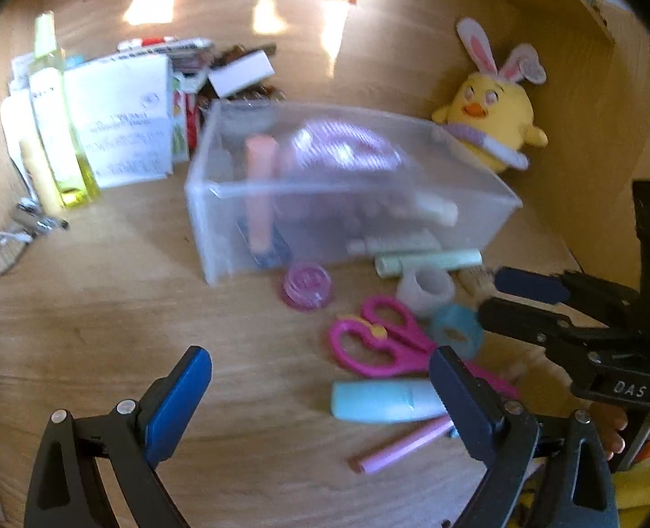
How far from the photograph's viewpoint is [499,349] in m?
0.179

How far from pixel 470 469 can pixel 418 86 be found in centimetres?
51.2

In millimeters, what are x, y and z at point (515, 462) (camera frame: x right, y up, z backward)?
(46, -47, -41)

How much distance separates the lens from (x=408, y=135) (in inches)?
11.65

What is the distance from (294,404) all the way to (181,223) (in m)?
0.171

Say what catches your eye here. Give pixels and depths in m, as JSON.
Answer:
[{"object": "pink pen", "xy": [404, 447], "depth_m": 0.120}, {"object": "orange tube", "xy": [260, 184], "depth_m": 0.132}, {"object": "pink pouch", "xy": [343, 148], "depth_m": 0.133}, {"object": "teal tube", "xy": [384, 402], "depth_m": 0.131}, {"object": "pink jar", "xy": [307, 285], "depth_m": 0.176}, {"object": "wooden table", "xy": [109, 314], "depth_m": 0.145}]

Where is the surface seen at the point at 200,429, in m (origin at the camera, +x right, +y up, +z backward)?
(-0.066, -0.087, -0.116)

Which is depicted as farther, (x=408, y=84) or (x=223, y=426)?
(x=408, y=84)

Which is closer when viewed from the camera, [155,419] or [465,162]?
[155,419]

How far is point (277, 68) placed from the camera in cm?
31.8

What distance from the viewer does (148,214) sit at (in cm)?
21.3

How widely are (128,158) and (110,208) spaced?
58 mm

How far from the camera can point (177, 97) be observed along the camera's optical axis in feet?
0.727

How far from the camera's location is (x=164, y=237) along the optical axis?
0.198 metres

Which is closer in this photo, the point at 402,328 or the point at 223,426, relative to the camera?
the point at 223,426

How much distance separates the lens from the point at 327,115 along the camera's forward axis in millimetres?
256

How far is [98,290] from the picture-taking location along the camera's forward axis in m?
0.154

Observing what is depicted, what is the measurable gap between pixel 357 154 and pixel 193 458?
180mm
